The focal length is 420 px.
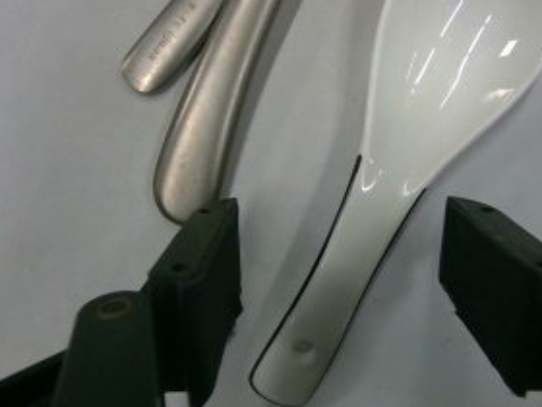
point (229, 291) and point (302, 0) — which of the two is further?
point (302, 0)

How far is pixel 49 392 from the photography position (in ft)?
0.212

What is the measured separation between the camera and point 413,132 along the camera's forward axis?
0.104 m

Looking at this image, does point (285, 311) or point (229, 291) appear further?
point (285, 311)

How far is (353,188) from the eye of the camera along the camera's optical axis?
103mm

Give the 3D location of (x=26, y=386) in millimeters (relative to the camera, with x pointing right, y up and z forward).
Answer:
(-35, -26, 63)

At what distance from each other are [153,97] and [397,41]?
67mm

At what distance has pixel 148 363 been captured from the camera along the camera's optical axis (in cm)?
5.5

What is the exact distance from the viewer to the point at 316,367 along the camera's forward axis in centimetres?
10.9

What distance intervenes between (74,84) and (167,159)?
34 mm

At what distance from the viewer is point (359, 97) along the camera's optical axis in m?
0.115

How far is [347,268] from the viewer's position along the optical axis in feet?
0.341

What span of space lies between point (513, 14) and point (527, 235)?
62 millimetres

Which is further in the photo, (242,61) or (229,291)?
(242,61)

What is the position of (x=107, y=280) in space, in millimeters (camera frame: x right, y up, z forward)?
(-45, -21, 120)

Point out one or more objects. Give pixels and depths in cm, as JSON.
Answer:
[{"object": "white ceramic soup spoon", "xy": [440, 72], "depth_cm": 10.4}]

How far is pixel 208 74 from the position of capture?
0.373 feet

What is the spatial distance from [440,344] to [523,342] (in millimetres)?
51
